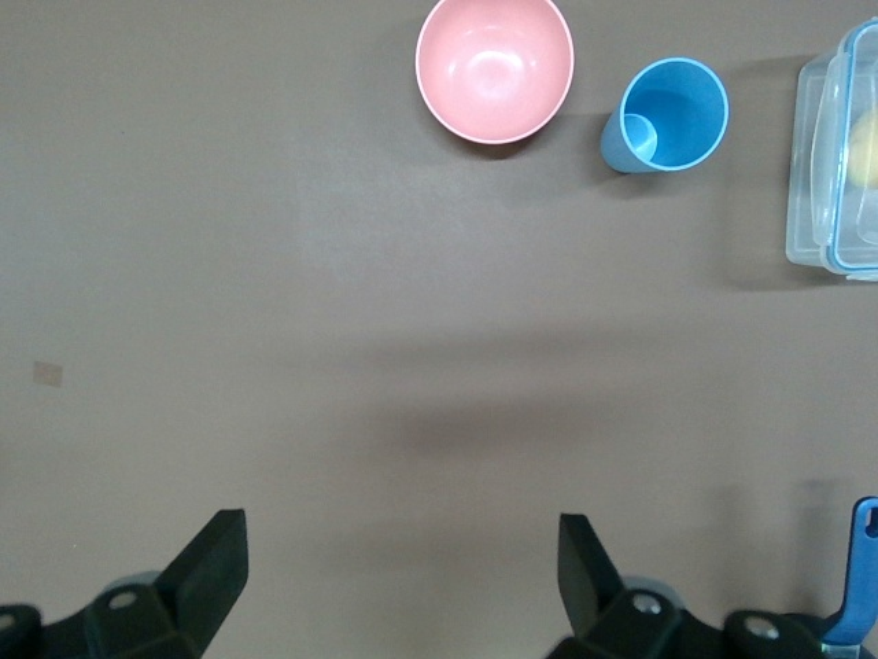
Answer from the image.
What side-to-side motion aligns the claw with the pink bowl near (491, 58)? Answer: right 6 centimetres
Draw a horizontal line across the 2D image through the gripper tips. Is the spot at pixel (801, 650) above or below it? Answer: below
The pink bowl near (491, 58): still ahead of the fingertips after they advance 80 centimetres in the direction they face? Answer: no
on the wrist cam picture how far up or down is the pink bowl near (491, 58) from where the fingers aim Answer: up 27 centimetres
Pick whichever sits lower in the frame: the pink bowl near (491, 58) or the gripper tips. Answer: the gripper tips
